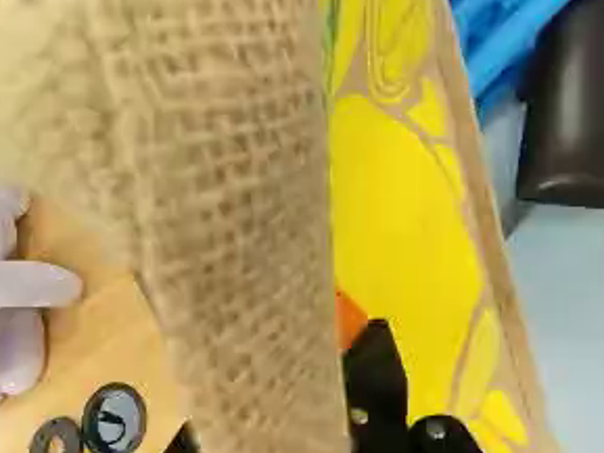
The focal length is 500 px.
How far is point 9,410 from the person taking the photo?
0.69m

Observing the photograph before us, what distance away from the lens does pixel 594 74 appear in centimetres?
82.1

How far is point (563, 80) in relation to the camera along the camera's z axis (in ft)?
2.72

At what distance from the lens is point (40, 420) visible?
26.37 inches

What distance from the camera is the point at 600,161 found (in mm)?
789

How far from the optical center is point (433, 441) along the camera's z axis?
12.1 cm

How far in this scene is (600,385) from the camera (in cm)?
108.9
